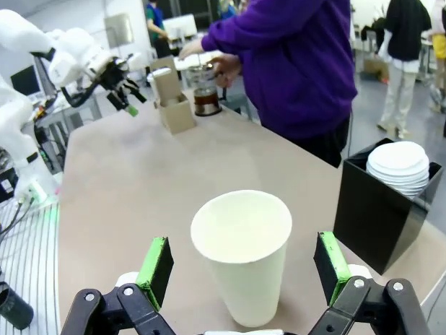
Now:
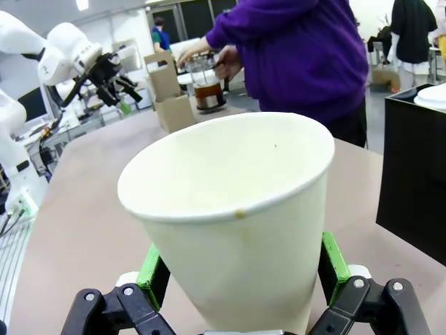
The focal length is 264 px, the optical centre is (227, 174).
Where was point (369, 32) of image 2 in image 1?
[364, 21]
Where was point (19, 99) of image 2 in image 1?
[12, 77]
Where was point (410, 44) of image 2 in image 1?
[402, 42]
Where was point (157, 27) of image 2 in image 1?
[151, 3]
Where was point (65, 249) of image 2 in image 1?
[96, 245]
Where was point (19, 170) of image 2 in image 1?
[29, 161]
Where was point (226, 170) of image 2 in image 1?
[238, 223]
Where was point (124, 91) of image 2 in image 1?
[130, 93]
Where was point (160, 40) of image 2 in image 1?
[154, 16]
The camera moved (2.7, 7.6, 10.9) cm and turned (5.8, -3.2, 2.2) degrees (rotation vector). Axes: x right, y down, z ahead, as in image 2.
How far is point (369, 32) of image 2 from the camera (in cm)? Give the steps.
In image 1: (364, 21)
Lens distortion: too large to triangulate
Depth ≈ 447.9 cm
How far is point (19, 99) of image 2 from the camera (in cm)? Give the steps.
In image 1: (12, 77)
Lens distortion: too large to triangulate
Depth ≈ 241.2 cm
